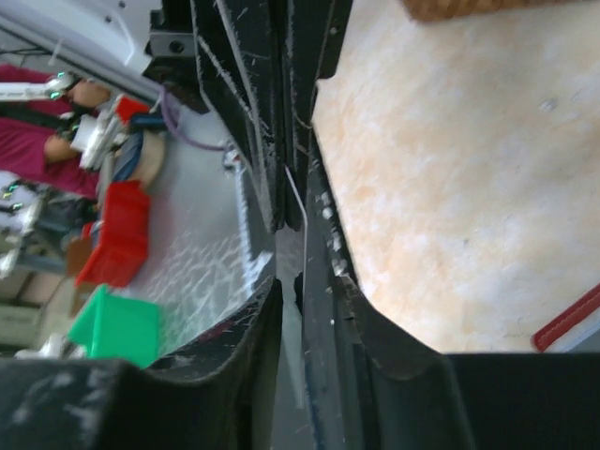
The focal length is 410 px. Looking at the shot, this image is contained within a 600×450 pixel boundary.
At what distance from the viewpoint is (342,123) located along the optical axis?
0.38 m

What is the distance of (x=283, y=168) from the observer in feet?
0.42

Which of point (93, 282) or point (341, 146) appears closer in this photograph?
point (341, 146)

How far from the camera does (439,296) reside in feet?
0.80

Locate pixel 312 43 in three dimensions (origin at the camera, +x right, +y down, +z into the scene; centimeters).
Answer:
(0.4, -5.5, 12.2)

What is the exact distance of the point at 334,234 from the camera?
1.112ft

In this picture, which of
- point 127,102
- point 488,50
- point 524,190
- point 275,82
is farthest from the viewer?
point 127,102

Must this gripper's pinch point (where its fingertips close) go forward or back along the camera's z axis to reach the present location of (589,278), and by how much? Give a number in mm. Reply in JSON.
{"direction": "forward", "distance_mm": 33}

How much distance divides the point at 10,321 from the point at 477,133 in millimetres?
4860

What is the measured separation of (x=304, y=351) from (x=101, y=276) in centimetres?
50.2

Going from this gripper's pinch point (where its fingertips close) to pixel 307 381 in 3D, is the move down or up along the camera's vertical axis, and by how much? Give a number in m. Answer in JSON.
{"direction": "down", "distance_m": 0.097}

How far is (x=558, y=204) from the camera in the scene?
0.664 ft

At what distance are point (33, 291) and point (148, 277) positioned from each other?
4317 millimetres

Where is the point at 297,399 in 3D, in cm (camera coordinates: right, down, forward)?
(-0.1, 13.2, 30.6)

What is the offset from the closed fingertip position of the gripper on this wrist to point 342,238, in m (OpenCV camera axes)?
(0.031, -0.010, 0.180)

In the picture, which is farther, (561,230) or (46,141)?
(46,141)

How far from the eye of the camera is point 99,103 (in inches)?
54.39

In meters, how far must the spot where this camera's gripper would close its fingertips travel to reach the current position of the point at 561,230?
0.14

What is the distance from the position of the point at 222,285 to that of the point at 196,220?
0.15 metres

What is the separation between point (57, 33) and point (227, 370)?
795 millimetres

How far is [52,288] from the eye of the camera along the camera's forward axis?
13.976ft

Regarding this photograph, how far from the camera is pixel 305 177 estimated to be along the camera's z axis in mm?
131

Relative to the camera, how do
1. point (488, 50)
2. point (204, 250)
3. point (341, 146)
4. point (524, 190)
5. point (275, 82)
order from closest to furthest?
point (275, 82) < point (524, 190) < point (488, 50) < point (341, 146) < point (204, 250)

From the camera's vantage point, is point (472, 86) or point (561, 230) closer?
point (561, 230)

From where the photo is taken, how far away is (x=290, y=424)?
0.30m

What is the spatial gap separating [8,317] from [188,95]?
15.161ft

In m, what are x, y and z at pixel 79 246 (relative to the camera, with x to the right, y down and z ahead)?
(-0.385, 0.037, 0.725)
